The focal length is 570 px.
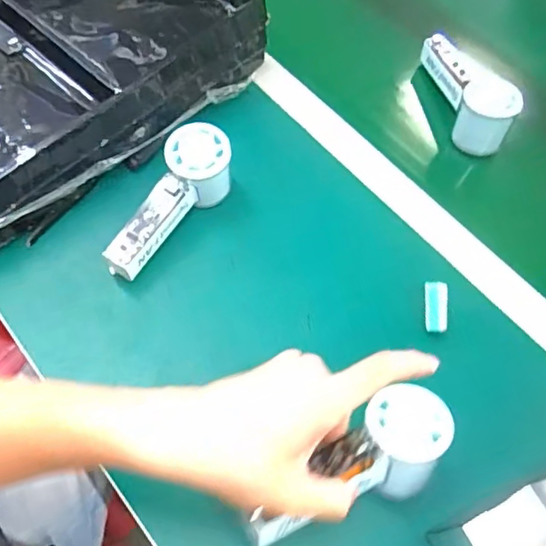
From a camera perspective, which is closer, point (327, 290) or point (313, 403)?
point (313, 403)

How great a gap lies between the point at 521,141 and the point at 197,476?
0.83 m

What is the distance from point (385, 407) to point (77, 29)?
50.7cm

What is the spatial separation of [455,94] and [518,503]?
0.43 m

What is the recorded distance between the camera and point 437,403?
0.40 metres

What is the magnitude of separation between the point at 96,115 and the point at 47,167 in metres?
0.07

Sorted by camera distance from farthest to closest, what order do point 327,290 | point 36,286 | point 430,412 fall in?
point 327,290, point 36,286, point 430,412

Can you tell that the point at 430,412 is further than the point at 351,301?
No

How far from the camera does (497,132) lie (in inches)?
22.84

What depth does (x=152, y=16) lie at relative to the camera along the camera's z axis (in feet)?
2.00

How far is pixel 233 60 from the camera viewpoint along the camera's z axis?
0.58m

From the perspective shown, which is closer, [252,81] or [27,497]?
[27,497]

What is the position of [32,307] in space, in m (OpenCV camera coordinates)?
(-0.212, 0.030, 0.501)

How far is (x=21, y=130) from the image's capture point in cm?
52.5

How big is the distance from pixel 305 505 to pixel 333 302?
24.4 cm

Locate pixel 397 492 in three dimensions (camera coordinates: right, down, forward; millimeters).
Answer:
(87, 154, 399)

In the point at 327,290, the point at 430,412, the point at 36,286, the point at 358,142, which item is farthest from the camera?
the point at 358,142

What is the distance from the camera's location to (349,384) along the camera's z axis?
335mm

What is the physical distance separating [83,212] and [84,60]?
0.521ft

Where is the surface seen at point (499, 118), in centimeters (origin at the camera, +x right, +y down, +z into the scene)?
(22.7, -15.5, 57.2)

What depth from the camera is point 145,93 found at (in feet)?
1.75

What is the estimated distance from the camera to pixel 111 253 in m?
0.48

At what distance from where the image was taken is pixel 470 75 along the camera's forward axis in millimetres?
605
